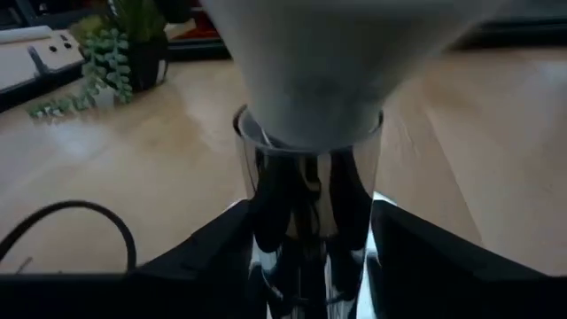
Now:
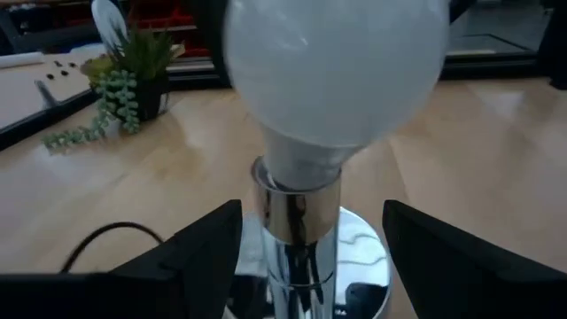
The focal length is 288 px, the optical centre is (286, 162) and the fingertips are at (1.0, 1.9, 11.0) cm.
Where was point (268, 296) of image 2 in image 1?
[268, 316]
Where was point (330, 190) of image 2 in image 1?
[361, 154]
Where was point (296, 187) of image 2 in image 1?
[301, 144]
